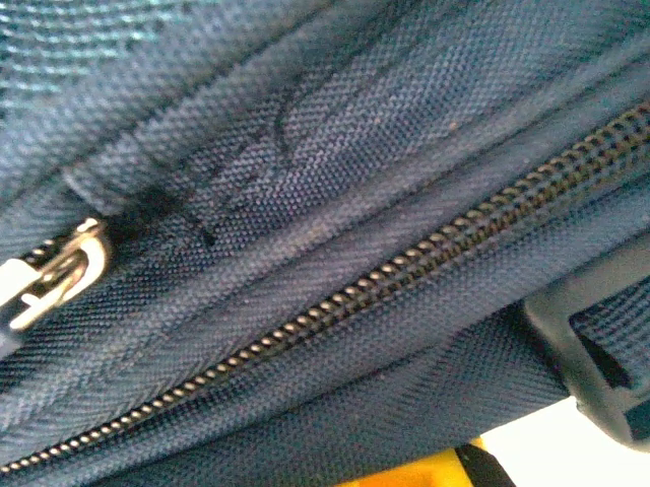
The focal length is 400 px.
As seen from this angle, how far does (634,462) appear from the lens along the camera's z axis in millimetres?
136

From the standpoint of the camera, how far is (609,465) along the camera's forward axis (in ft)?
0.453

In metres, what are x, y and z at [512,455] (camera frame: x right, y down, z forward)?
(0.069, 0.076, 0.145)

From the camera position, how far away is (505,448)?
0.146 m

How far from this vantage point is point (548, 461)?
14.3 cm

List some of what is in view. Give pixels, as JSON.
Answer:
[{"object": "black buckle", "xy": [594, 349]}, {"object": "closed zipper", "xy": [344, 298]}]

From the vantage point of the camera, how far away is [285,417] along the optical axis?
2.83 inches

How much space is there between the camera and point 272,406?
2.86 inches

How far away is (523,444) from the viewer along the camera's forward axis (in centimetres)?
14.4

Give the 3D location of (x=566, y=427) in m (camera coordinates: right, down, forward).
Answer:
(0.086, 0.064, 0.141)

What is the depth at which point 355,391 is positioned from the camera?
0.253 ft
